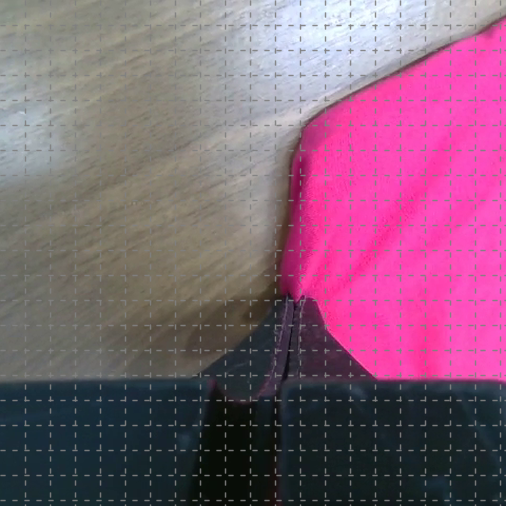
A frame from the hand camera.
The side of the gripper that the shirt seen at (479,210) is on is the right.
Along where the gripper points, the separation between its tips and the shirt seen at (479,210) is 4.6 cm.
